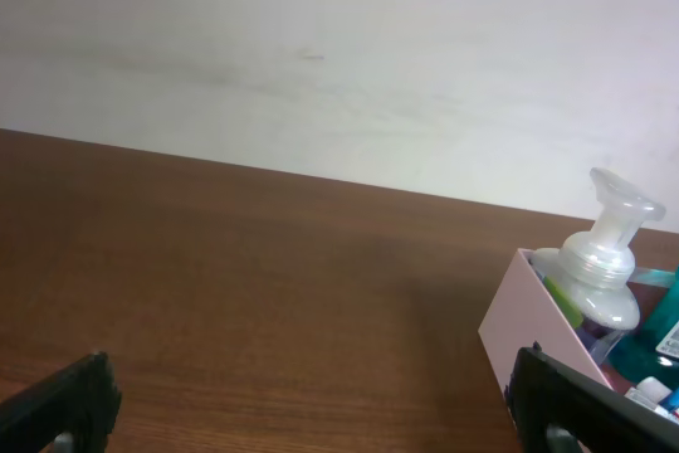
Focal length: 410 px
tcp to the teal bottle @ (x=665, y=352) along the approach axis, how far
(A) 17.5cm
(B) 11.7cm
A
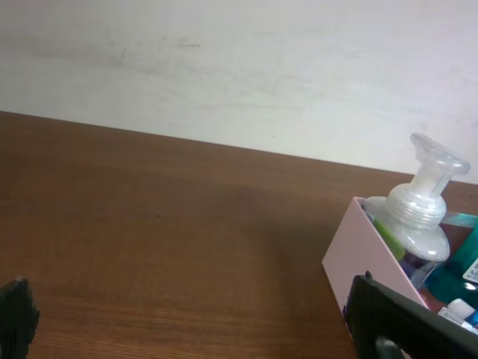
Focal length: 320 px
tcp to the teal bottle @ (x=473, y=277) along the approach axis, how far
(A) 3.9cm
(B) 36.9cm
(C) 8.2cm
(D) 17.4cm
D
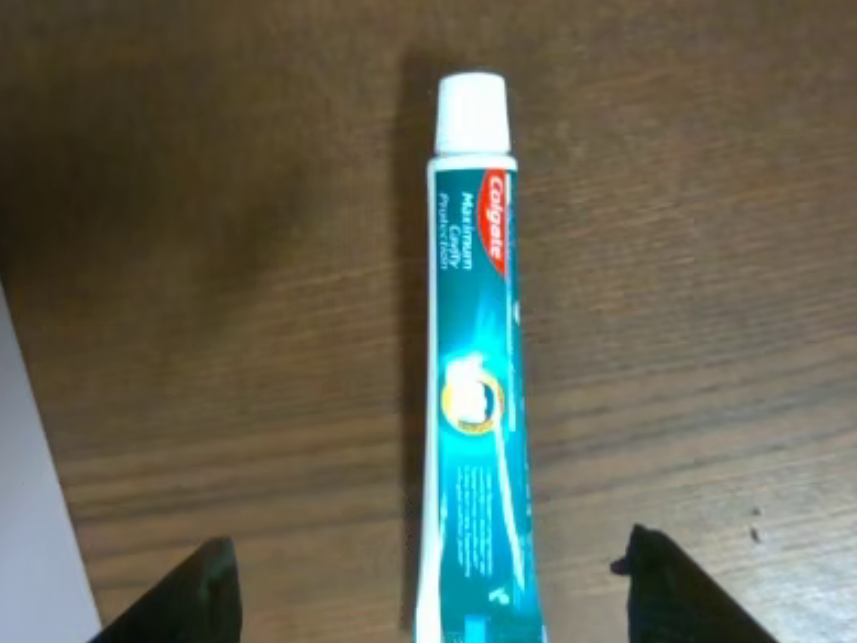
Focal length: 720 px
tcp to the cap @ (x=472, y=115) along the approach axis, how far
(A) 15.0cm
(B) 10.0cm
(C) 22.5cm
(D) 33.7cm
B
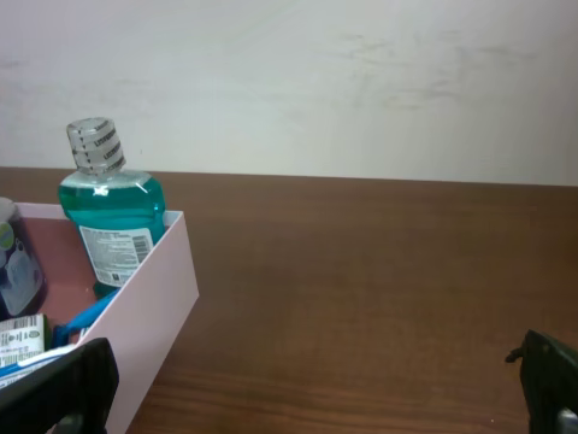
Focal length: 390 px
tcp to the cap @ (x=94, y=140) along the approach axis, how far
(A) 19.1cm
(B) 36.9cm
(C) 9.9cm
A
